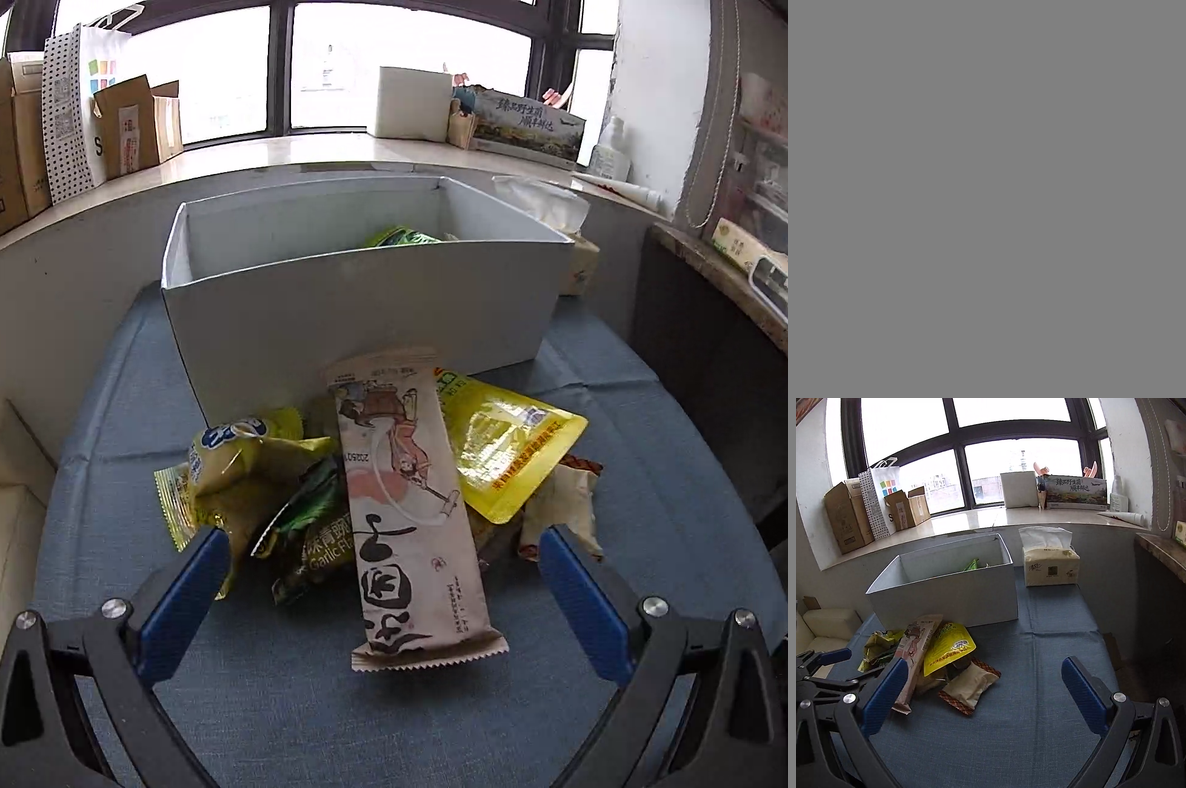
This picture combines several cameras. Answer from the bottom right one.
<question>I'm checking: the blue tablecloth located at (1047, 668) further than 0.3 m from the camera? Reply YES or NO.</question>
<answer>NO</answer>
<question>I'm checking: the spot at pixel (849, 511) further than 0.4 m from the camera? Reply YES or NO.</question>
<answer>YES</answer>
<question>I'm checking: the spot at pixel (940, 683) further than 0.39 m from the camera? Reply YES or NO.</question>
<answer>NO</answer>
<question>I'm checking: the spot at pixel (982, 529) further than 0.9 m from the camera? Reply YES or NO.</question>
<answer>NO</answer>
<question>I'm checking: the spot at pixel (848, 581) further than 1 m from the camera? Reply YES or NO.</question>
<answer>NO</answer>
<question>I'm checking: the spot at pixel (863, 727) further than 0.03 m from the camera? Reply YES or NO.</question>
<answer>YES</answer>
